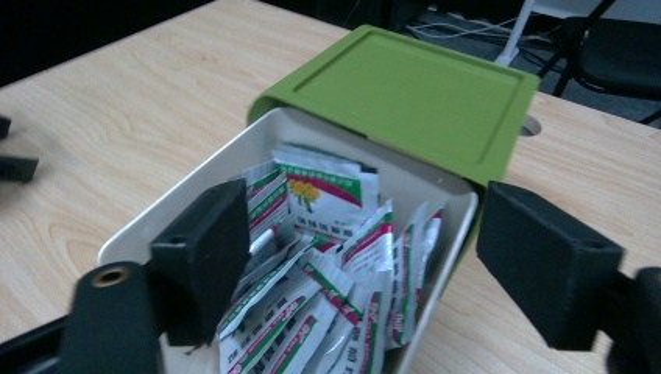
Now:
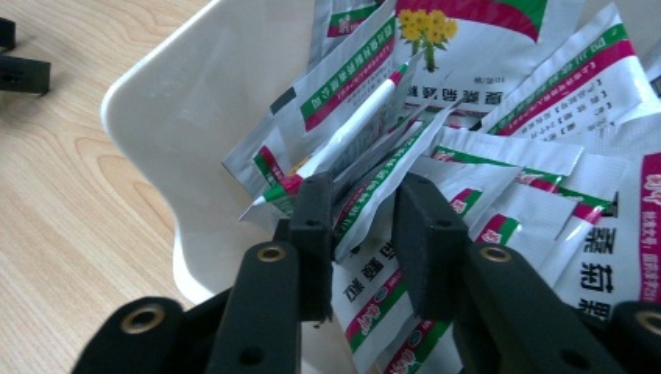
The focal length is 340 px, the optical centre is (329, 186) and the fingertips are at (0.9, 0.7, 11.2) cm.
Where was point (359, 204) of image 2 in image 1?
[242, 305]
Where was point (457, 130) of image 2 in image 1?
[321, 252]
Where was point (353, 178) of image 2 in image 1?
[252, 280]
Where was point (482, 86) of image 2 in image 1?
[339, 225]
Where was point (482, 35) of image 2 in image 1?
[334, 200]
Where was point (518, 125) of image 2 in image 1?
[352, 255]
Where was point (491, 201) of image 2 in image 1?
[308, 306]
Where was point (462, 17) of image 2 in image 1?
[322, 189]
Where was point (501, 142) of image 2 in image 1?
[332, 268]
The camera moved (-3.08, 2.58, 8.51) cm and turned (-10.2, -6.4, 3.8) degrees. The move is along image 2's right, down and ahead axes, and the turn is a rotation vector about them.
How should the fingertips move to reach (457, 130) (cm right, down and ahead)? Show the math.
Match in image 1: (321, 252)
Lens distortion: small
Without the rotation = (321, 252) rotated by (10.2, 6.4, -3.8) degrees = (361, 190)
Shift in x = 361 - 457 = -96 px
Pixels from centre = 361 - 329 = 32 px
Depth = (focal length * move right - pixels from centre * move ahead) / shift = (340 * (-3.08) - 32 * 8.51) / (-96) = (-1047.2 - 272.32) / (-96) = -1319.52 / (-96) = 13.7 cm
Right of the camera = (x - centre x) * depth / focal length = (457 - 329) * 13.7 / 340 = 5.2 cm
Down from the camera = (y - centre y) * depth / focal length = (130 - 186) * 13.7 / 340 = -2.3 cm
Offset = (right, down, depth) - fingertips = (5.2, -2.3, 13.7) - (0.9, 0.7, 11.2) = (4.3, -3.0, 2.5) cm
Would the fingertips close on that exact spot? no
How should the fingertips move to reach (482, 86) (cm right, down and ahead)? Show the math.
Match in image 1: (339, 225)
Lens distortion: small
Without the rotation = (339, 225) rotated by (10.2, 6.4, -3.8) degrees = (378, 162)
Shift in x = 378 - 482 = -104 px
Pixels from centre = 378 - 329 = 49 px
Depth = (focal length * move right - pixels from centre * move ahead) / shift = (340 * (-3.08) - 49 * 8.51) / (-104) = (-1047.2 - 416.99) / (-104) = -1464.19 / (-104) = 14.1 cm
Right of the camera = (x - centre x) * depth / focal length = (482 - 329) * 14.1 / 340 = 6.3 cm
Down from the camera = (y - centre y) * depth / focal length = (86 - 186) * 14.1 / 340 = -4.1 cm
Offset = (right, down, depth) - fingertips = (6.3, -4.1, 14.1) - (0.9, 0.7, 11.2) = (5.4, -4.8, 2.9) cm
Would the fingertips close on that exact spot? no
